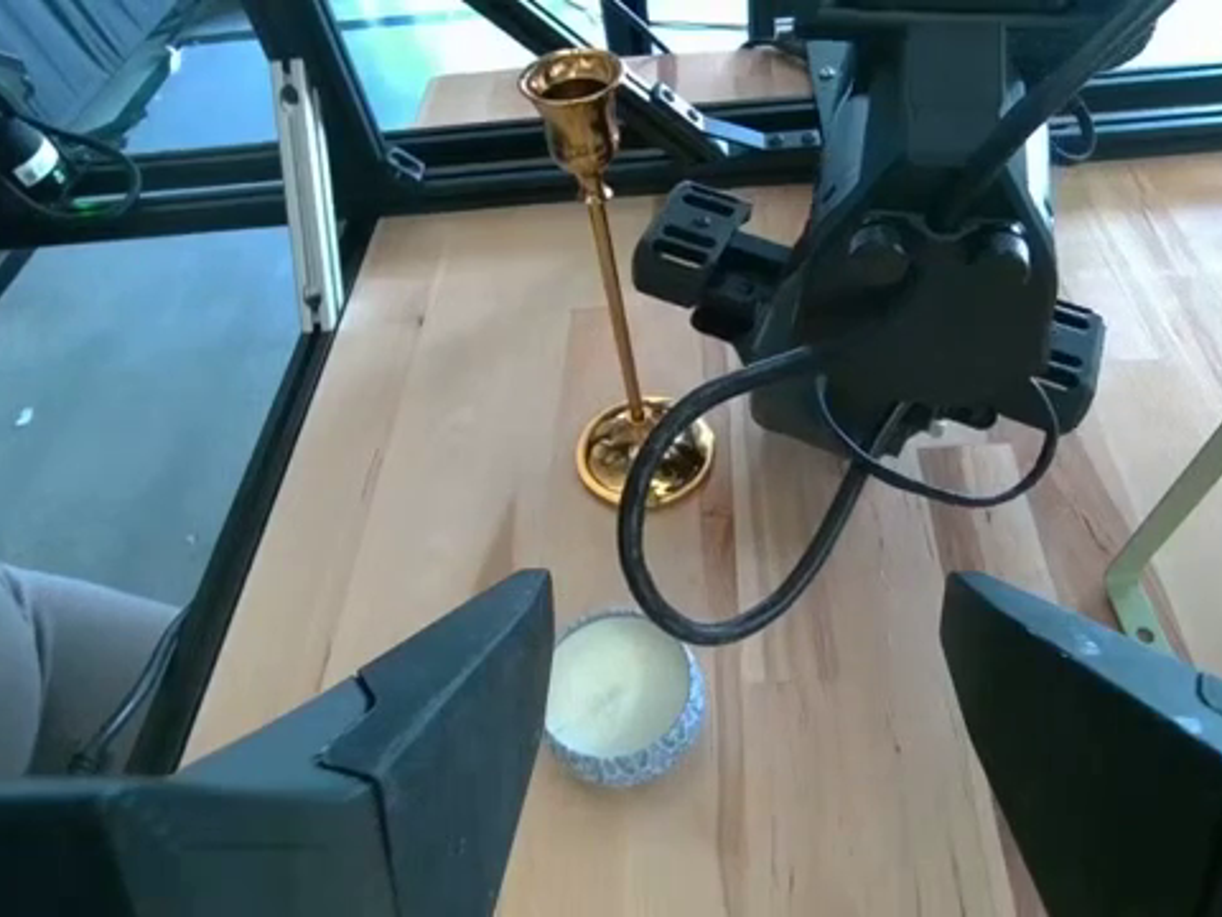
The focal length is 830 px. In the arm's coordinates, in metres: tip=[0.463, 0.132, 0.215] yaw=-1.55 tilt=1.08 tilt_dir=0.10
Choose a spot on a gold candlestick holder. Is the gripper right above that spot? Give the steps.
Gold candlestick holder: pixel (571, 80)
Spot straight below the gripper: below the image
Gap right in the image ≈ -0.051 m
Gap up in the image ≈ 0.200 m
Image right, in the arm's axes = (cos(yaw), sin(yaw)) = (cos(-1.55), sin(-1.55)) = (0.021, -1.000)
Image up, in the arm's axes = (-sin(yaw), cos(yaw)) = (1.000, 0.021)
Move = gap right × image right + gap up × image up = -0.051 × (0.021, -1.000) + 0.200 × (1.000, 0.021) = (0.199, 0.055) m
Goal = tip + move = (0.463, 0.132) + (0.199, 0.055) = (0.662, 0.187) m
Length of the move = √(0.199² + 0.055²) = 0.206 m
Lined up (within 0.02 m)? 0.206 ≥ 0.02, so no
